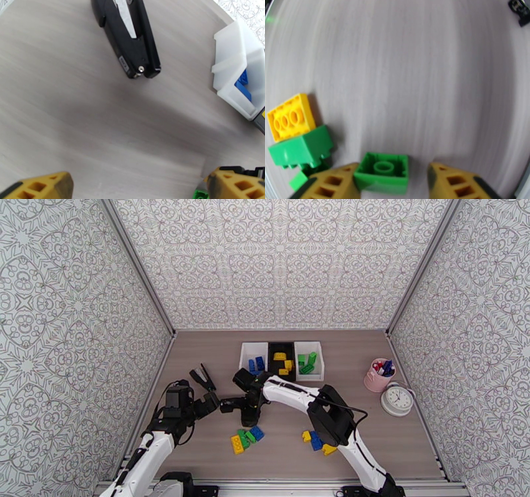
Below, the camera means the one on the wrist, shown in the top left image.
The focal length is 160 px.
Is the gripper going to be short of the black stapler seen at (130, 40) even after moving 300mm in the direction it points? Reply YES or NO.
=> NO
For alignment with the black stapler seen at (130, 40), what lateral step should the arm take?
=> 10mm left
